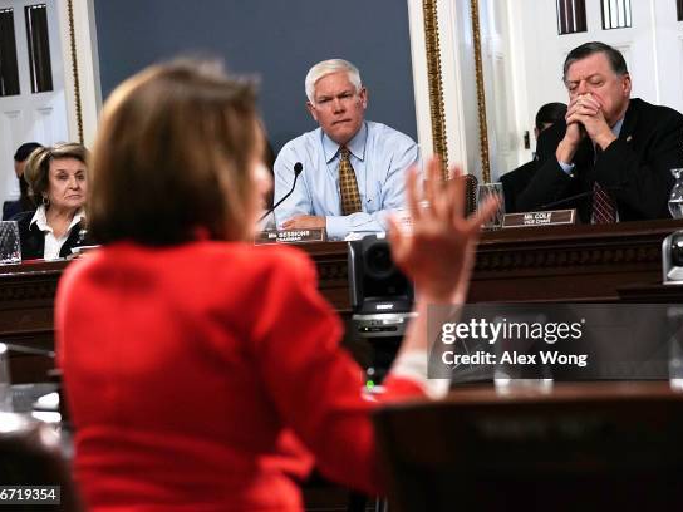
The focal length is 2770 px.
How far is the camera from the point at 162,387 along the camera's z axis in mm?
2778

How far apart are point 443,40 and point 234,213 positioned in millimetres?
9015

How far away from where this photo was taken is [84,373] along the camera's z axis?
9.46 feet

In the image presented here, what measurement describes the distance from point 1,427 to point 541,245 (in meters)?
4.66

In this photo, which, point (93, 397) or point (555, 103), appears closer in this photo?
point (93, 397)

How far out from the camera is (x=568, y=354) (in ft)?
17.8

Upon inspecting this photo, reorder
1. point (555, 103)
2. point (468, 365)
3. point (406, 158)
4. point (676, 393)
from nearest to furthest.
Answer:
1. point (676, 393)
2. point (468, 365)
3. point (406, 158)
4. point (555, 103)

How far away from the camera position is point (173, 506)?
275 centimetres

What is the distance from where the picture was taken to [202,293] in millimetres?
2770

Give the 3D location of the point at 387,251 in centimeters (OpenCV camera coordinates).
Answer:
(9, -1, 529)

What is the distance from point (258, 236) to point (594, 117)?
1.08m

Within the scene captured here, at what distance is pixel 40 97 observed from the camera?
56.0 ft

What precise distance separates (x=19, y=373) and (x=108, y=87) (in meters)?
5.25

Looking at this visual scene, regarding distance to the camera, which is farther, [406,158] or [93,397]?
[406,158]

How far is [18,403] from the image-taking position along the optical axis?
16.5 feet

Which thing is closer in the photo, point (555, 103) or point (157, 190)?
point (157, 190)

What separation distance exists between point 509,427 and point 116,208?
0.65m

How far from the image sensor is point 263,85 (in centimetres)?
1240

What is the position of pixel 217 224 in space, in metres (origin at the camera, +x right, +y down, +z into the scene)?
(-0.13, -0.03, 2.87)

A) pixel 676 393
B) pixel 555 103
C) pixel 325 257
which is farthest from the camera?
pixel 555 103

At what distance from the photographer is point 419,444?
8.16 ft

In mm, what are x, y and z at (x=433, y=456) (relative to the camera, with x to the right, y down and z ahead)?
(83, 179, 2480)

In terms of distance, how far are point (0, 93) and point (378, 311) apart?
1214 cm
